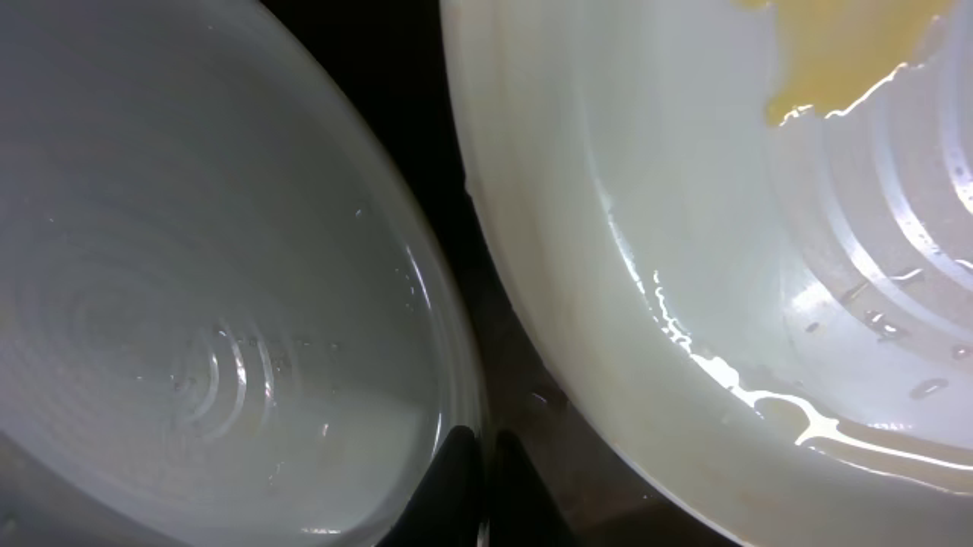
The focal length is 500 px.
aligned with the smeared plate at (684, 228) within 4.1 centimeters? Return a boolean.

false

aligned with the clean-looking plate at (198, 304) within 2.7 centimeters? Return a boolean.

false

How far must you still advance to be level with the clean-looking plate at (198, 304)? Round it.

1 inch or so.

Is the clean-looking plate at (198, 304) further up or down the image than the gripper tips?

In the image, the clean-looking plate at (198, 304) appears further up.

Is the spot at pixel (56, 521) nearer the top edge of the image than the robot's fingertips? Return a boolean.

False.

